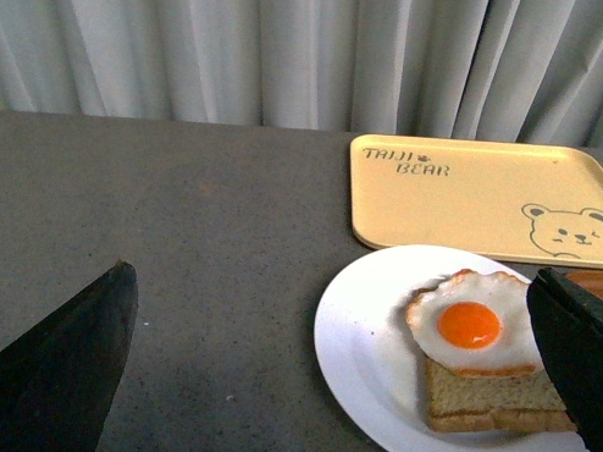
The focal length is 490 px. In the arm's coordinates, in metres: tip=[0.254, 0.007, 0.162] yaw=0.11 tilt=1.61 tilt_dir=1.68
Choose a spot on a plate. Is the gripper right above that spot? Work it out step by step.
Plate: at (365, 336)
Where the gripper would land: below the image
Gap right in the image ≈ 0.061 m
Gap up in the image ≈ 0.199 m
Image right, in the arm's axes = (cos(yaw), sin(yaw)) = (cos(0.11), sin(0.11)) = (0.994, 0.110)
Image up, in the arm's axes = (-sin(yaw), cos(yaw)) = (-0.110, 0.994)
Move = gap right · image right + gap up · image up = 0.061 · (0.994, 0.110) + 0.199 · (-0.110, 0.994) = (0.039, 0.205) m
Target = tip + move = (0.254, 0.007) + (0.039, 0.205) = (0.293, 0.212) m
Length of the move = √(0.039² + 0.205²) = 0.209 m
Lined up (within 0.02 m)? 0.209 ≥ 0.02, so no
